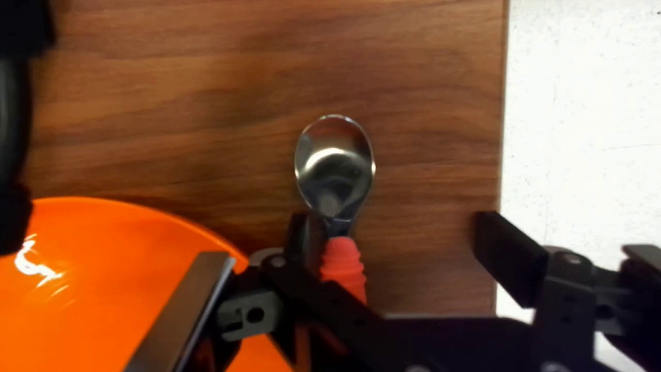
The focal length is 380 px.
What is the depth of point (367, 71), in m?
0.146
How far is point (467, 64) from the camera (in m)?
0.145
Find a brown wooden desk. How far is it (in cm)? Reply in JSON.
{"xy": [434, 103], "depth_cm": 14.9}
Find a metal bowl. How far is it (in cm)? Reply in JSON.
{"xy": [334, 165], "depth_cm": 15.0}
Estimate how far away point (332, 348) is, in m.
0.083
